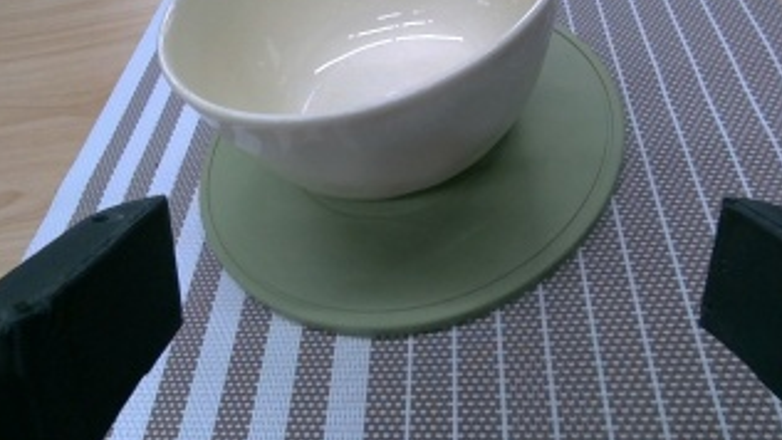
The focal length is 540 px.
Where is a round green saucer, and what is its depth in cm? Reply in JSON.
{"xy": [397, 265], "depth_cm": 17.0}
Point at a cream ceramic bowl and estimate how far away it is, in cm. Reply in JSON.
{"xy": [357, 25], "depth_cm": 22.0}
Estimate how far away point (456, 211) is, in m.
0.177
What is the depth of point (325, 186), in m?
0.156
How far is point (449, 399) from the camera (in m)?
0.146
